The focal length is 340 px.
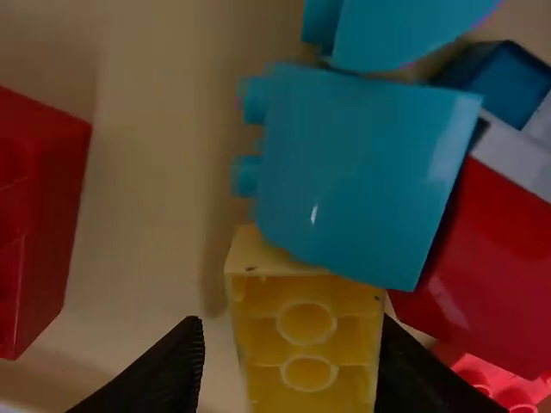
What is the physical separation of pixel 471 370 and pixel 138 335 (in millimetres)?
105

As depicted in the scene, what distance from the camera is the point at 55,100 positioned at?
3.20 inches

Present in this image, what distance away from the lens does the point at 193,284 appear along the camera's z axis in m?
0.10

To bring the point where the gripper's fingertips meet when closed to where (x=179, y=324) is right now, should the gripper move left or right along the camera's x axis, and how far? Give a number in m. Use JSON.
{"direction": "left", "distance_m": 0.026}

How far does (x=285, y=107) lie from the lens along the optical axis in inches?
2.27

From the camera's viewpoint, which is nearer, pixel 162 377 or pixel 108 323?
pixel 162 377

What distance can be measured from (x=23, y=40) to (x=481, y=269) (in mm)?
111

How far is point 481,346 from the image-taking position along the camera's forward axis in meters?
0.07

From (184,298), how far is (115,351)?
0.04 m

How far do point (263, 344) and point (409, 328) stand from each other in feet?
0.16

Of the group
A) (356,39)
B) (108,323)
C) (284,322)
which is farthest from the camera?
(108,323)

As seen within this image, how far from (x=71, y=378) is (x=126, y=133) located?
97 millimetres

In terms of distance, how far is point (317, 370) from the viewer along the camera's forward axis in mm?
80

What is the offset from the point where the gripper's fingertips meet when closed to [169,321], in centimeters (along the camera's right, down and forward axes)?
(-3.8, 0.2, 1.4)

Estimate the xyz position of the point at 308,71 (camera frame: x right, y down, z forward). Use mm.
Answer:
(4, -22, 53)

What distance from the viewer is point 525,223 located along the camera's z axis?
62 mm

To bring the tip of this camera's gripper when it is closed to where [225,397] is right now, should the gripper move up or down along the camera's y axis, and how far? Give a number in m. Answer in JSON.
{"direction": "down", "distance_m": 0.036}

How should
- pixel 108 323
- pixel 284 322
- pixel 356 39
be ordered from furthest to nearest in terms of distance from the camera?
pixel 108 323 → pixel 284 322 → pixel 356 39

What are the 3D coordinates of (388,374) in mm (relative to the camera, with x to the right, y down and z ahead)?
(24, 38, 76)

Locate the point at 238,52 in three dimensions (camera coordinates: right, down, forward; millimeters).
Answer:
(-10, -35, 75)

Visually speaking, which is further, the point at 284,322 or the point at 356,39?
the point at 284,322

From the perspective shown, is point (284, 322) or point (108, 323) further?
point (108, 323)

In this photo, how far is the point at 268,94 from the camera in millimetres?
63

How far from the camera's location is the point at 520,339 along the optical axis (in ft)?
0.23

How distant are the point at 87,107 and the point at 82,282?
0.06 metres

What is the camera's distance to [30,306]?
0.09 m

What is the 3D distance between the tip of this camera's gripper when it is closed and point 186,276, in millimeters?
33
